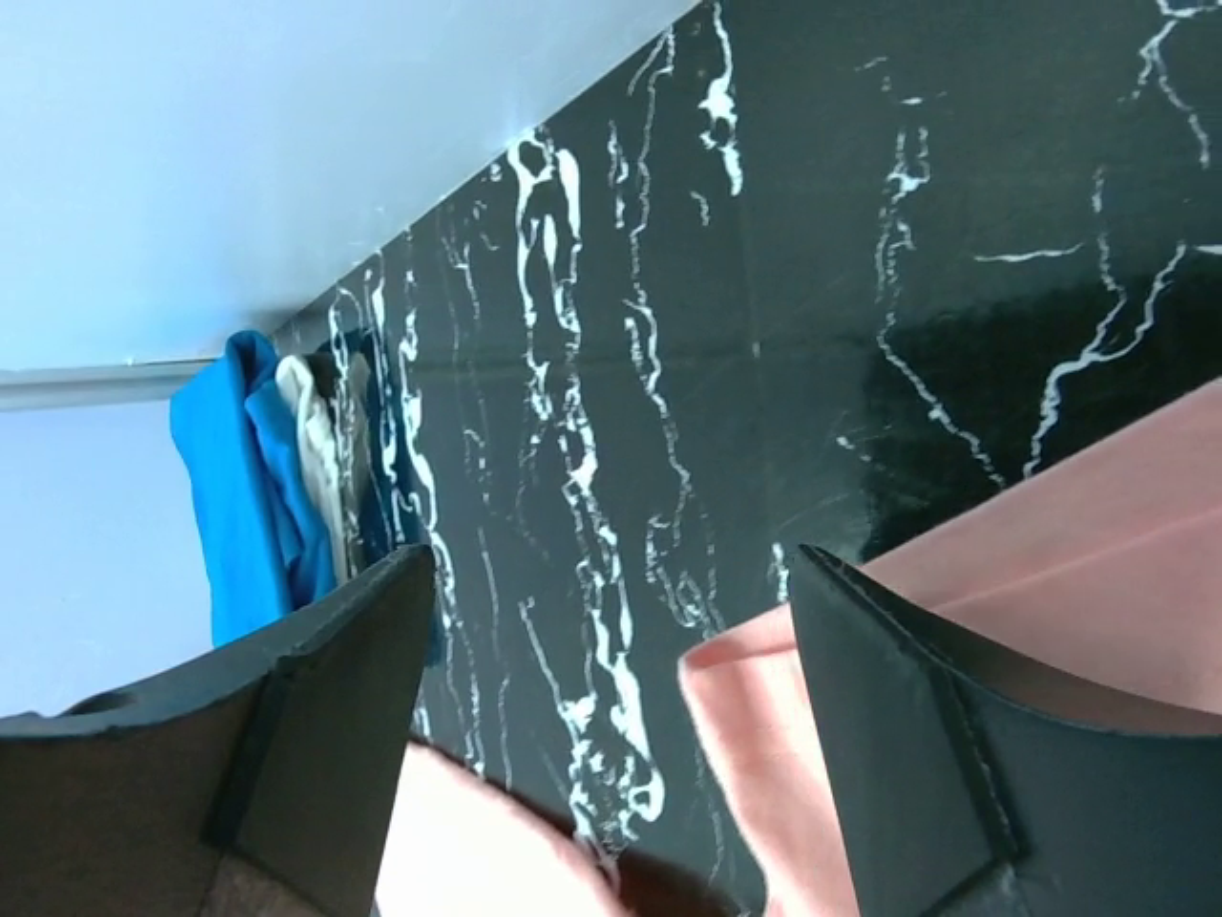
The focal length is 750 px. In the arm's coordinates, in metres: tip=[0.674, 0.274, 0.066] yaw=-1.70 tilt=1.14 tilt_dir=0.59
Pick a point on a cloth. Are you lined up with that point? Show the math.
Cloth: pixel (1089, 568)
Where the gripper would land, going straight down: (761, 536)
Error right in the picture ≈ 0.071 m
Error up in the picture ≈ 0.007 m (as if seen from straight overhead; perspective puts the point's pixel below the landing spot)
Picture right, in the arm's axes = (cos(yaw), sin(yaw)) = (cos(-1.70), sin(-1.70)) = (-0.129, -0.992)
Picture up, in the arm's axes = (-sin(yaw), cos(yaw)) = (0.992, -0.129)
Move = error right × picture right + error up × picture up = 0.071 × (-0.129, -0.992) + 0.007 × (0.992, -0.129) = (-0.002, -0.071) m
New position = tip + move = (0.674, 0.274) + (-0.002, -0.071) = (0.672, 0.203) m
Length of the move = √((-0.002)² + (-0.071)²) = 0.071 m
Lined up (within 0.02 m)? 0.071 ≥ 0.02, so no
